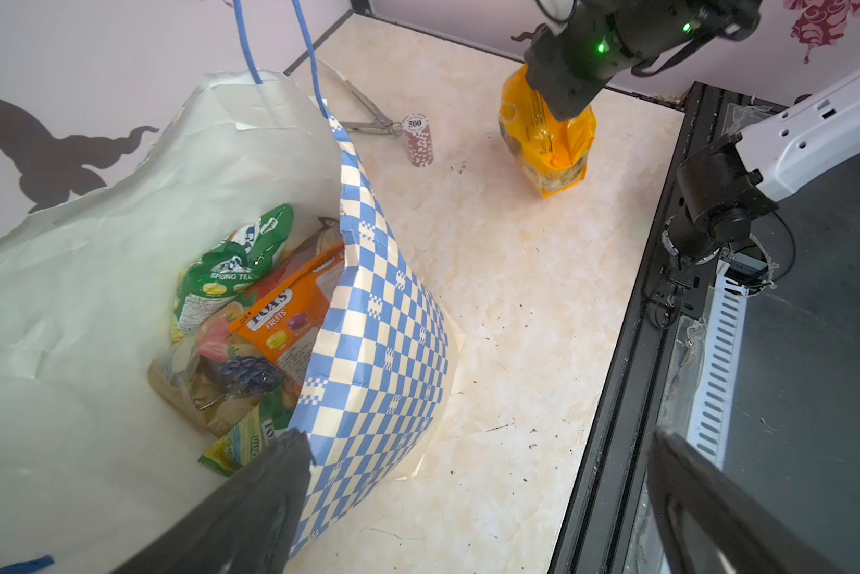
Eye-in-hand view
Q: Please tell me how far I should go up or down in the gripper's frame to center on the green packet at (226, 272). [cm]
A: Down by 7.4 cm
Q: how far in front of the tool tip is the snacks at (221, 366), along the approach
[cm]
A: 17.3 cm
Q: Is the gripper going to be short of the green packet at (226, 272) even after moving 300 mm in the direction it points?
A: Nope
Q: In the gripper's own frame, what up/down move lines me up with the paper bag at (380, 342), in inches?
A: Down by 1.8 in
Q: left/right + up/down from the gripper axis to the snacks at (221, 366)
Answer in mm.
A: Left by 223 mm, down by 137 mm
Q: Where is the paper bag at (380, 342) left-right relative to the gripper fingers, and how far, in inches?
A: Left by 2.1 in
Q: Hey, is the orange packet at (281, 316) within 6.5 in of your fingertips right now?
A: Nope
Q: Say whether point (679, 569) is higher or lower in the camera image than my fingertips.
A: Lower
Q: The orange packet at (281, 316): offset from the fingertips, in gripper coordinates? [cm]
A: Left by 16.2 cm, down by 9.2 cm, forward by 18.1 cm
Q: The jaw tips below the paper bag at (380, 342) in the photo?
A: Yep
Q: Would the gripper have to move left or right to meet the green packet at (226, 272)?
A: Left
